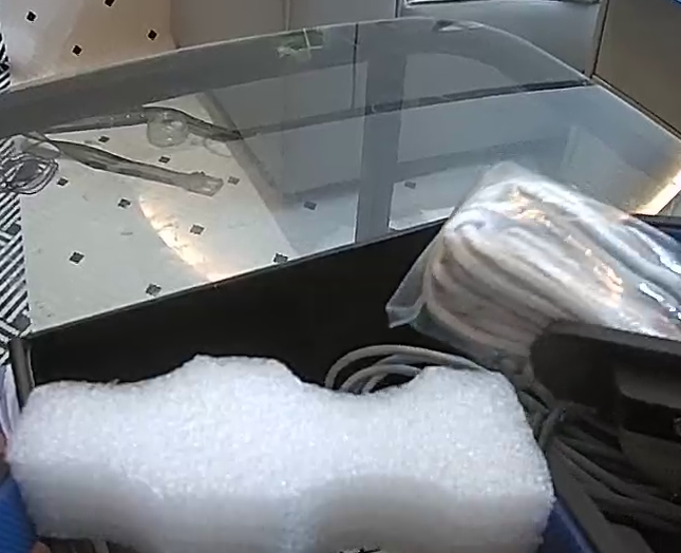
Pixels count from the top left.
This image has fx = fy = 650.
Can you see whether point <519, 306> or the white foam block at <281, 462> is farther from the camera?
A. the white foam block at <281, 462> B. point <519, 306>
B
Depth reading at point <535, 205>?
A. 28 cm B. 15 cm
B
how far away is point <442, 480> from the camera in this shot
A. 16 cm B. 6 cm C. 10 cm D. 4 cm
C
Depth estimate for point <45, 72>, please.
A. 143 cm B. 69 cm
A
How far back from the lens is point <480, 461>?
A. 5 cm B. 7 cm C. 10 cm
C
What distance is point <227, 76> from the camera at?
A. 83 cm B. 48 cm
B
